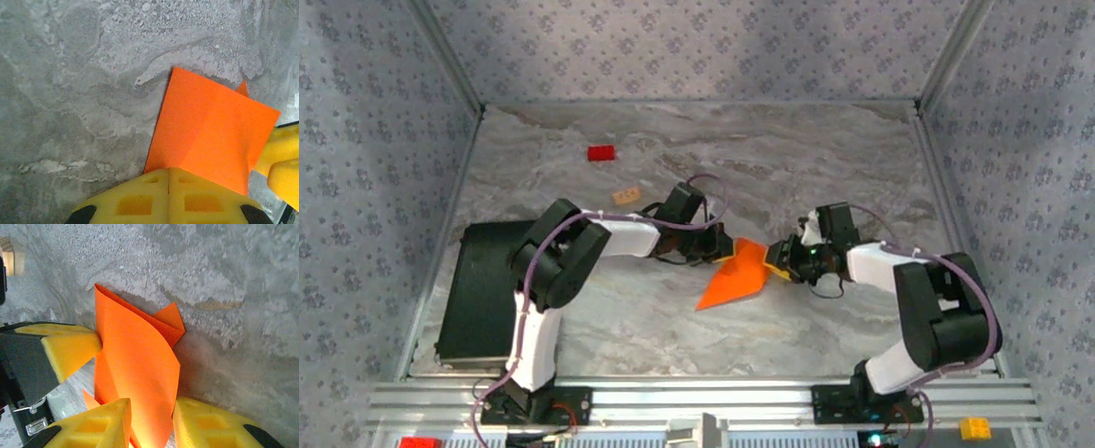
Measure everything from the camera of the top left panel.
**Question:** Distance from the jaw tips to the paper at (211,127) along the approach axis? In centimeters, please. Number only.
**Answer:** 2.3

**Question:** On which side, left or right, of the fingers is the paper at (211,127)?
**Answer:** right

